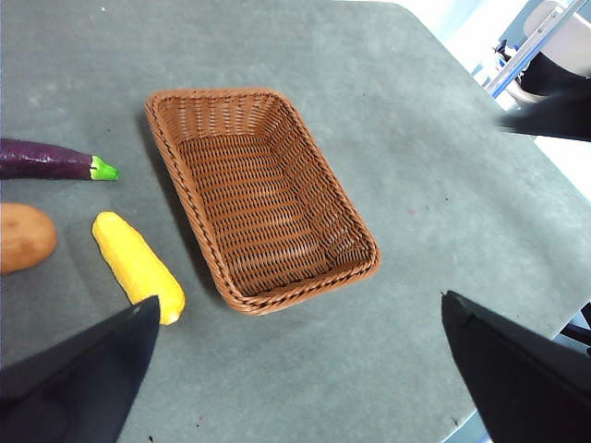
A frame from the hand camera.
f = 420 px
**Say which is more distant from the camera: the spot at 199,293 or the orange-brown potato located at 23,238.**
The spot at 199,293

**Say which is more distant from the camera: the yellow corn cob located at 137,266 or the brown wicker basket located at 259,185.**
The brown wicker basket

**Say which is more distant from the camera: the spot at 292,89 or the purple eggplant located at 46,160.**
The spot at 292,89

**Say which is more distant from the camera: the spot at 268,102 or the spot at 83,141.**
The spot at 268,102

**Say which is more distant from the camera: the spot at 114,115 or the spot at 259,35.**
The spot at 259,35

